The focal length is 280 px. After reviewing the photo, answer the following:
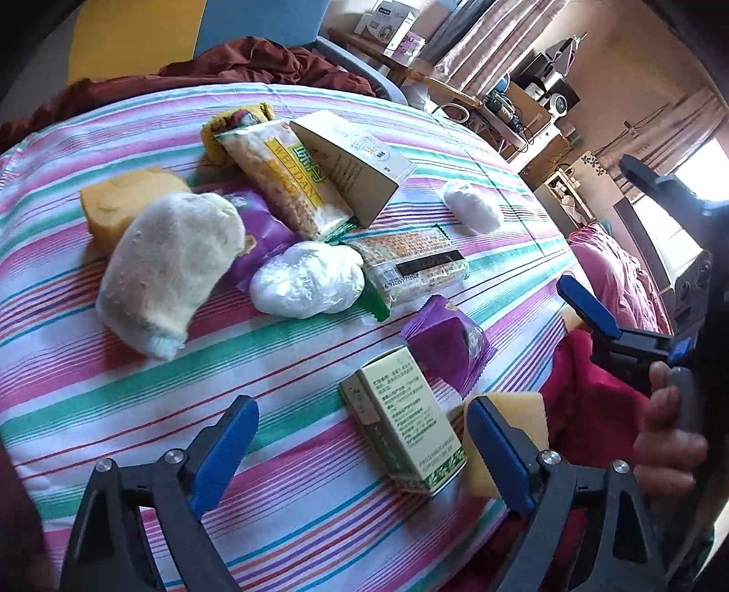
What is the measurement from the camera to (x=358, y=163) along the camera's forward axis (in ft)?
0.579

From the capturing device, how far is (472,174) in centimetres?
38.6

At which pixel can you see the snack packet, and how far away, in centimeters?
(444,346), 16.7 centimeters

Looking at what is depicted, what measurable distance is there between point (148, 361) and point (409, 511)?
164mm

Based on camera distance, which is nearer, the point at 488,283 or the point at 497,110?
the point at 488,283

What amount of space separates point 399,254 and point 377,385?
4.01 inches

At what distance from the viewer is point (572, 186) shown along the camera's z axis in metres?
1.811

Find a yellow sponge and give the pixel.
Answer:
(524, 418)

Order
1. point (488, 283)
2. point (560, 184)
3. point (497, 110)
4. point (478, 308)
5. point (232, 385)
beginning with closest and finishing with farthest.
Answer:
point (232, 385) → point (478, 308) → point (488, 283) → point (497, 110) → point (560, 184)

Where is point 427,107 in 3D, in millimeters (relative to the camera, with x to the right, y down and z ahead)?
(252, -811, 829)

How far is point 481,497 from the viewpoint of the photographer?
155 mm

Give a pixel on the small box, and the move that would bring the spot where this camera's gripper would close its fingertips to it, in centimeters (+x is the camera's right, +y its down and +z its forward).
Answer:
(406,424), offset (2.1, 1.5, -0.8)

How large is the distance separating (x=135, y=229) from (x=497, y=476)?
6.84 inches

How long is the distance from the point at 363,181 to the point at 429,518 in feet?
0.755

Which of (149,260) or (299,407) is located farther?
(299,407)

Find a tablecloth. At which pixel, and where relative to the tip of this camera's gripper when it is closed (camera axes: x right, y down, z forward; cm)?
(283,510), offset (-3.8, 5.9, -2.2)

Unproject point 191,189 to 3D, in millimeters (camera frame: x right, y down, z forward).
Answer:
(-125, -94, 161)

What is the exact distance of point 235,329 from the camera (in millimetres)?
140

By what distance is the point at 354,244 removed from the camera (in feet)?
0.597

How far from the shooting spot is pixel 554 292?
34.2cm

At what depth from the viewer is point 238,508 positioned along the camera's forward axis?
100 millimetres
